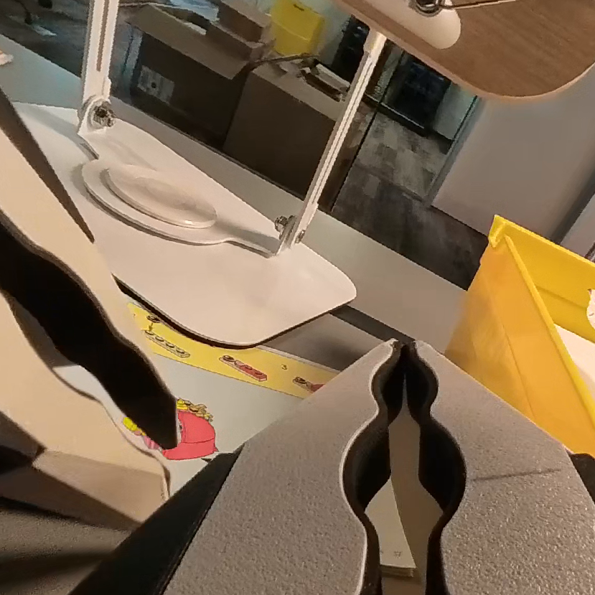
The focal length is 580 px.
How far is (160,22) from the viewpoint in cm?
290.5

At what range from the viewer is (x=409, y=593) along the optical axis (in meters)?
0.192

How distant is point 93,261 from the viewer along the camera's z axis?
169 millimetres

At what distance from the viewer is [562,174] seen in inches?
148.48

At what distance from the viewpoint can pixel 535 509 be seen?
0.076m

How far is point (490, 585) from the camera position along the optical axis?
65 millimetres

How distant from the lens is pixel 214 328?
0.945 ft

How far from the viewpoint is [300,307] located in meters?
0.344

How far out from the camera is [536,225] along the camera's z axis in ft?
12.897
